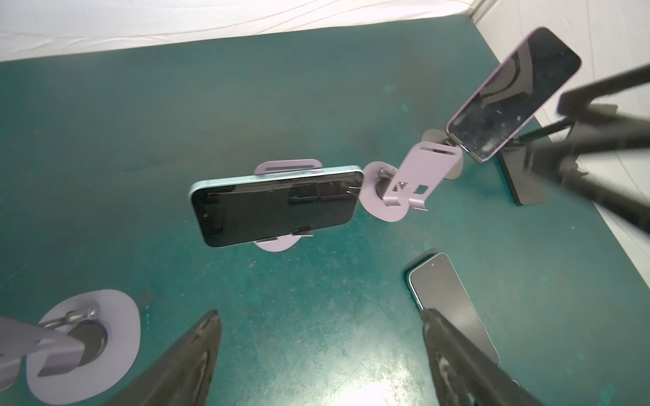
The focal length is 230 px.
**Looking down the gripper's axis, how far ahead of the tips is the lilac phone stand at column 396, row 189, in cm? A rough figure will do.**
18

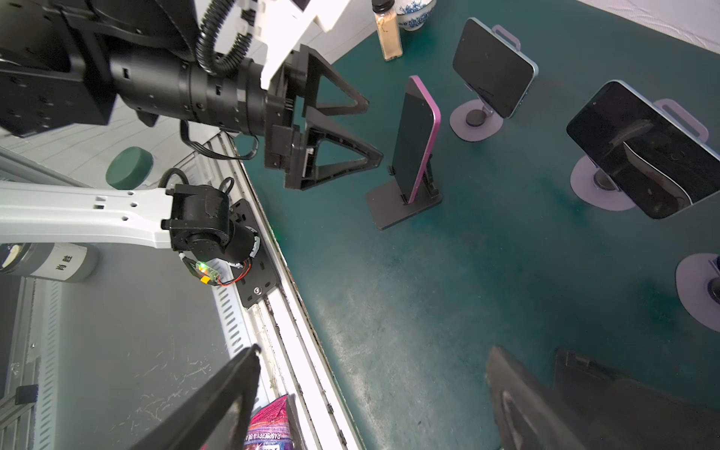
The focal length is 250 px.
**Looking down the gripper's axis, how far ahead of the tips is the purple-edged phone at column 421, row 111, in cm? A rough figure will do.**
23

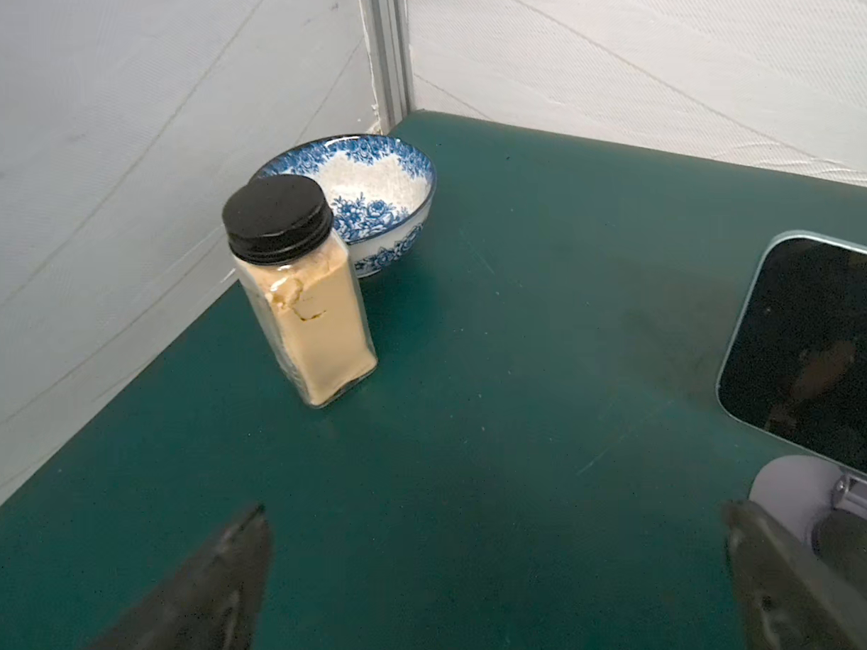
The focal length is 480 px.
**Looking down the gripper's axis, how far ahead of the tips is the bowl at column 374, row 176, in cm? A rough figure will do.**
29

